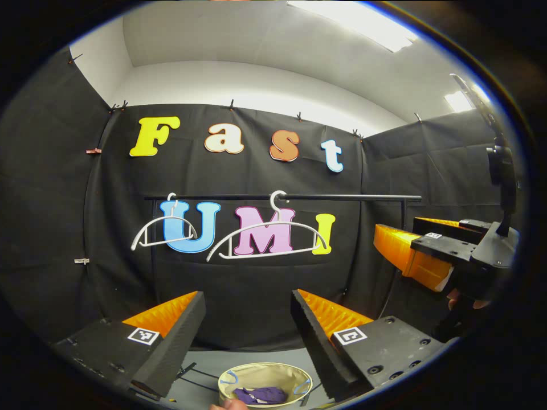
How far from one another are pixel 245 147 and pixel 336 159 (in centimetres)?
62.0

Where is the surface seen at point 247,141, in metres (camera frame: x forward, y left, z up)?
(1.036, 0.148, 0.439)

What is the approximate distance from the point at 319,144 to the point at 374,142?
465 mm

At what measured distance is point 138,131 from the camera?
31.76 inches

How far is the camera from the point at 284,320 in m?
0.99

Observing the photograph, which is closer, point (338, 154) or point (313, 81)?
point (338, 154)

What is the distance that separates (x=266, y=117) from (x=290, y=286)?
1241mm

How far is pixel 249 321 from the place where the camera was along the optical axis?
925 millimetres

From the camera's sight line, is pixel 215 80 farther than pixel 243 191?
Yes

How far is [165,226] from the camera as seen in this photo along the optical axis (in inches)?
33.14

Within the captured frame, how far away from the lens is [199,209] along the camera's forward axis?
35.66 inches

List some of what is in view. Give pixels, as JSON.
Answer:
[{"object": "black rail", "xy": [351, 198]}, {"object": "beige laundry hamper", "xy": [264, 377]}, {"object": "black stand", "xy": [502, 188]}]

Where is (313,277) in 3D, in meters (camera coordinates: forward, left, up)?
(1.065, -0.266, -0.522)

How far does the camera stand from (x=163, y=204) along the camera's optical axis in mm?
847

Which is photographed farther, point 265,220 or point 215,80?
point 215,80

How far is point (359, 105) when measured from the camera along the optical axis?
5.115 ft

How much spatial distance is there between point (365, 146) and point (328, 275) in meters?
1.12

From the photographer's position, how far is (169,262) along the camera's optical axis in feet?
2.74
